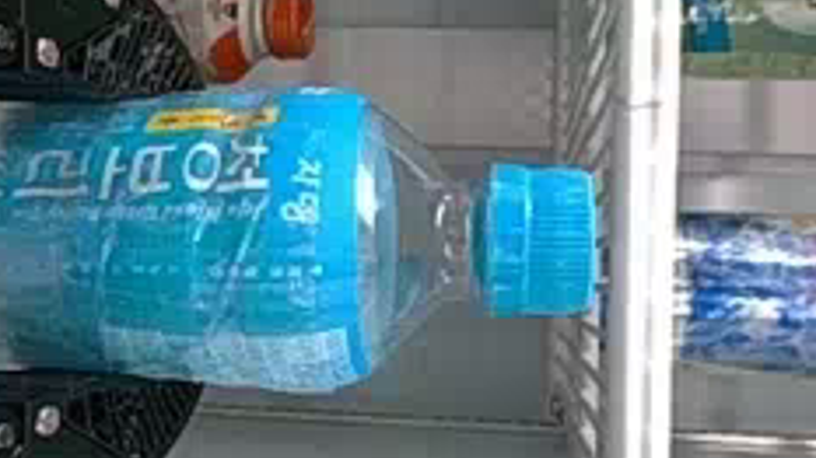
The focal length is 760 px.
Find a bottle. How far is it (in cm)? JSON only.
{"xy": [222, 239], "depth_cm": 13.7}
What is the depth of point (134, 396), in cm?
15.0
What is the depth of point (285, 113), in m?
0.149
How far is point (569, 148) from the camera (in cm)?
47.9
